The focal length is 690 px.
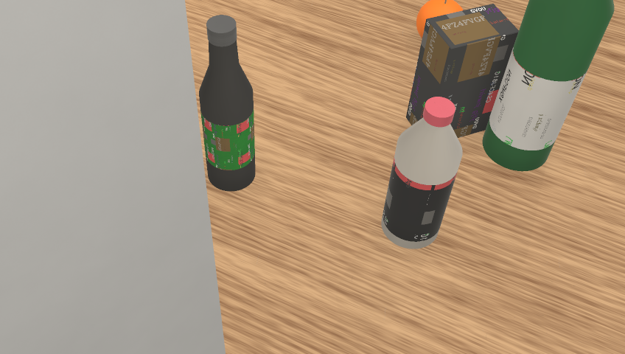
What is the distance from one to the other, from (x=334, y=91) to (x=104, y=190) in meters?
0.629

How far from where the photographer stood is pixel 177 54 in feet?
1.184

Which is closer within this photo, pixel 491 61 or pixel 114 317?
pixel 114 317

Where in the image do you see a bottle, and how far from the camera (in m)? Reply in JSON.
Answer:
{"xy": [227, 110], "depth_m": 0.745}

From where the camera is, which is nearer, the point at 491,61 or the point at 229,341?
the point at 229,341

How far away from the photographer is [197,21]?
1.066 metres

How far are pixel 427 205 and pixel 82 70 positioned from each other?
0.489 m

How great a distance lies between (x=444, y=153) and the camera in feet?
2.285

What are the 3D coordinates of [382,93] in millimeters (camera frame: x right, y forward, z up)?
(100, 978, 119)

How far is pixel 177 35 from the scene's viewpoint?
35.3cm

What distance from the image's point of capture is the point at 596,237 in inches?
32.64

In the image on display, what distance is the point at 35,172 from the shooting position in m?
0.334

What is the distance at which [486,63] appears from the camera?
2.726 ft

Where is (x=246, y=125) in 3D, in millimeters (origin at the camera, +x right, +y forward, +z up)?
(-75, 776, 59)

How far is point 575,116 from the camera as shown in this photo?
0.965m

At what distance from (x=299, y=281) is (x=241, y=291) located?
0.066m

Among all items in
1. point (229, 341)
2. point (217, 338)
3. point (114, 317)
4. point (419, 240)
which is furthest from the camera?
point (419, 240)
